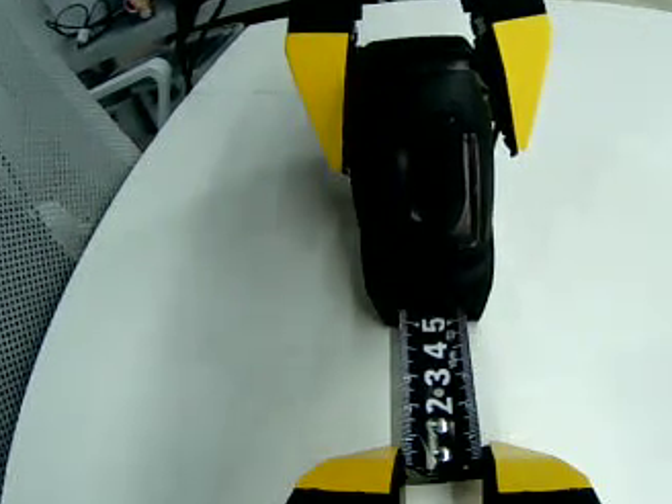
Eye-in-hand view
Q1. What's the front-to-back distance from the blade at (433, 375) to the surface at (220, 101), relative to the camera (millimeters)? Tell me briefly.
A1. 187 mm farther.

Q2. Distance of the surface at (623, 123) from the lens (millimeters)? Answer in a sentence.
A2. I'd say 213 mm.

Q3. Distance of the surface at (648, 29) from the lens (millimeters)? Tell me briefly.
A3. Approximately 314 mm.

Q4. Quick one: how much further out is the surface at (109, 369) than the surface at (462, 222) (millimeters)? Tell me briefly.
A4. Around 51 mm deeper.

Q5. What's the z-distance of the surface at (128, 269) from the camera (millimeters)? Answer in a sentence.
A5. It's about 210 mm away.

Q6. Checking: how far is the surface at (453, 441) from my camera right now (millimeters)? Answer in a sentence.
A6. That's 118 mm.

